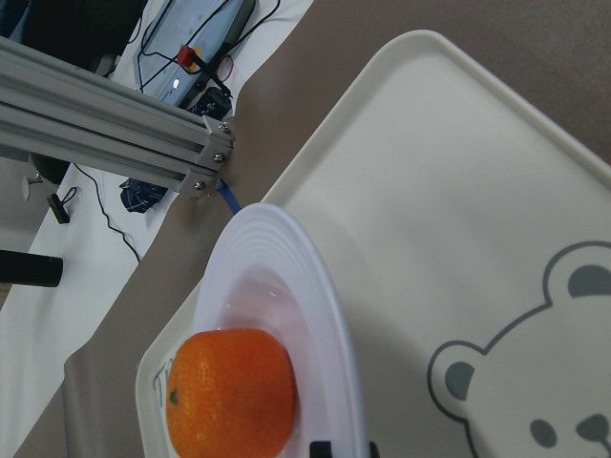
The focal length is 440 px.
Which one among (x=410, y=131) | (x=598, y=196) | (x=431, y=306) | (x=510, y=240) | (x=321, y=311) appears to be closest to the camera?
(x=321, y=311)

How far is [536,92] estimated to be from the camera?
20.4 centimetres

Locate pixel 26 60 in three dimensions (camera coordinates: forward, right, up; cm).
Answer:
(26.9, -17.2, 10.2)

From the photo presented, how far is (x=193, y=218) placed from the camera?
40.8 centimetres

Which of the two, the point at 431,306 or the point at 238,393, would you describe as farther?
the point at 431,306

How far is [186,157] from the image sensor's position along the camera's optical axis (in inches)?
14.59

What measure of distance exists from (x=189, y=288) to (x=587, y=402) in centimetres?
30.8

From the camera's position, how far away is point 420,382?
8.57 inches

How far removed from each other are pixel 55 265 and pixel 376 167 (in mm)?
669

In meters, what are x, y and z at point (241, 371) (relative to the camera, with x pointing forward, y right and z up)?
(0.185, -0.028, -0.061)

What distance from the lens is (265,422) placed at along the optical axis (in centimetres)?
18.5

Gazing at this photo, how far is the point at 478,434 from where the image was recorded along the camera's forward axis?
0.193 meters

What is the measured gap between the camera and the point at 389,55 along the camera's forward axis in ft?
0.866

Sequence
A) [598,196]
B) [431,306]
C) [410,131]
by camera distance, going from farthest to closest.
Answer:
[410,131] → [431,306] → [598,196]

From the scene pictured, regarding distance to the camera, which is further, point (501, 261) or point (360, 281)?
point (360, 281)

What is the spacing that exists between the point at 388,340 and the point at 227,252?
0.097m

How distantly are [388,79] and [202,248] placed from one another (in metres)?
0.214

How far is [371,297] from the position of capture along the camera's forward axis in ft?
0.811

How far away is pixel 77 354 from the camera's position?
554 millimetres

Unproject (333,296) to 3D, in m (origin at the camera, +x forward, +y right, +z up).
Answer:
(0.132, 0.008, -0.021)

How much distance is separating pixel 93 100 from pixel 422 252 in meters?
0.237

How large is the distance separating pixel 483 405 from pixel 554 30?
173 millimetres

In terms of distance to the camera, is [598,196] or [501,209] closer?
[598,196]
